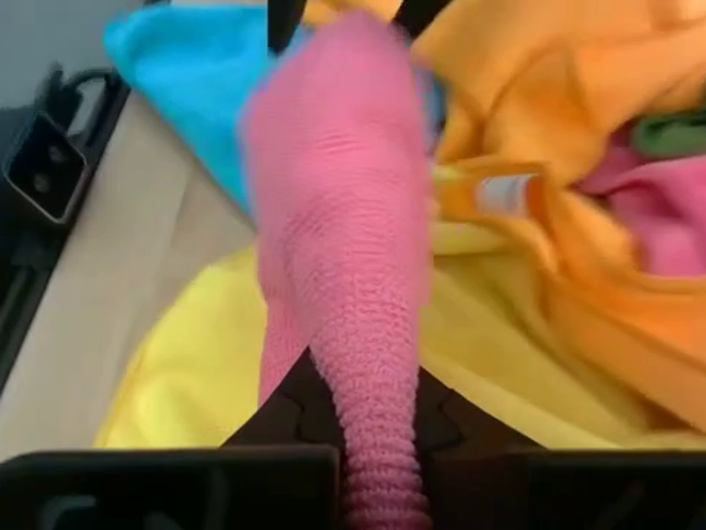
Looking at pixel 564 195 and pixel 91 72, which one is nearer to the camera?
pixel 564 195

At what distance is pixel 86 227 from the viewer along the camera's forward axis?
0.243 metres

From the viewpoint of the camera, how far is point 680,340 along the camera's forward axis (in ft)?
0.486

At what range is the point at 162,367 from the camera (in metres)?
0.192

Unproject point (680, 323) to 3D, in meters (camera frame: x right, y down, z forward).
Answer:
(0.098, 0.018, 0.151)

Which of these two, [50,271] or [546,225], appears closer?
[546,225]

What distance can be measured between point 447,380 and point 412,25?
0.387 ft

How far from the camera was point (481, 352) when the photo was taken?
0.173 metres

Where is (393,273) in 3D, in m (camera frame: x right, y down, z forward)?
(0.008, 0.002, 0.097)

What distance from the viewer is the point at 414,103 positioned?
135 mm

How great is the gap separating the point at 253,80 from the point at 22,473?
0.257m

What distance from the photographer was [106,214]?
0.809 feet

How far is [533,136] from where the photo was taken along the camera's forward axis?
21.9 cm

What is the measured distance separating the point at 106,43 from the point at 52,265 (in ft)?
0.444

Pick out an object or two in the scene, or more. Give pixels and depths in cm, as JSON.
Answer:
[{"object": "raised pink towel", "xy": [371, 420], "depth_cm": 7.2}]

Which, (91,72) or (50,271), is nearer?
(50,271)

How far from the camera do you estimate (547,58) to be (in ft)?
0.729

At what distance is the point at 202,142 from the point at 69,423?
145mm
